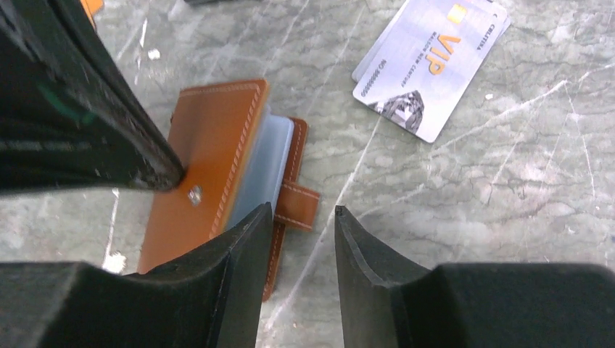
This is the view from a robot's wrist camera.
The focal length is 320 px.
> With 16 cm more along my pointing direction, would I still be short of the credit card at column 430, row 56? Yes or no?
no
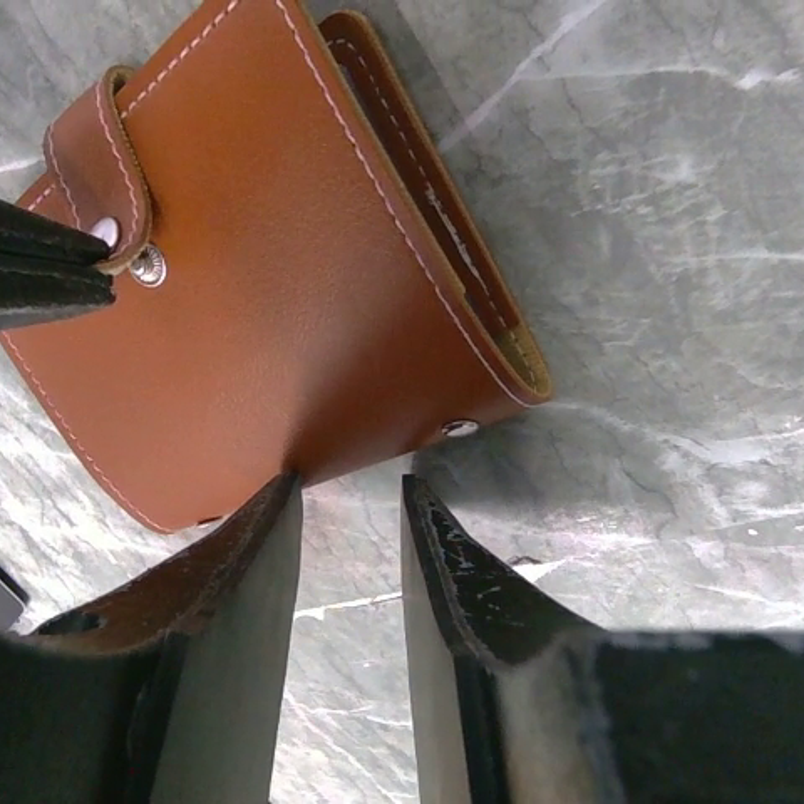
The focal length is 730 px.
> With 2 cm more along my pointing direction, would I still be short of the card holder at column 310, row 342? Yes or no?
no
